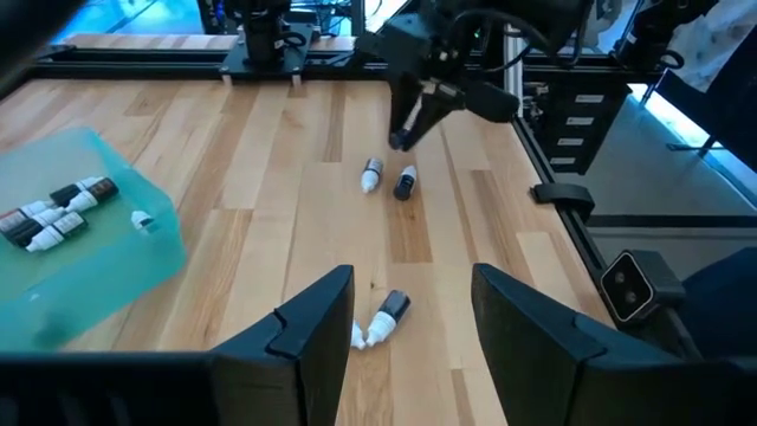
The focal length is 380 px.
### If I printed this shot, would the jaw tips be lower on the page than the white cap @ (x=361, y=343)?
No.

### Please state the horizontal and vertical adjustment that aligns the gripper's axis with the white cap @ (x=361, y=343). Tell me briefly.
Move 2.5 centimeters left and 12.9 centimeters down.

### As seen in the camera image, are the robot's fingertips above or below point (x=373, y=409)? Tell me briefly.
In the camera image, the robot's fingertips are above point (x=373, y=409).

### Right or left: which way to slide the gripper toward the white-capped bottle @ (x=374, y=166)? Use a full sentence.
Relative to the gripper, the white-capped bottle @ (x=374, y=166) is on the left.

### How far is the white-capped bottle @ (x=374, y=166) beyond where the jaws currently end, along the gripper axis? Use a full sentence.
To be level with the white-capped bottle @ (x=374, y=166), the gripper must still advance 32.3 centimeters.

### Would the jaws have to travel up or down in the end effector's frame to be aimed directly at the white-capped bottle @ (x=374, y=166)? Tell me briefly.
It's down.

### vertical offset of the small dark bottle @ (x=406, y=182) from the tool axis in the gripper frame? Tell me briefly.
Move the gripper 5.0 centimeters down.

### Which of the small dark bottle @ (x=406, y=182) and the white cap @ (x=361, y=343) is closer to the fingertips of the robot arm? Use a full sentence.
Measured against the small dark bottle @ (x=406, y=182) and the white cap @ (x=361, y=343), the gripper tips sit closer to the white cap.

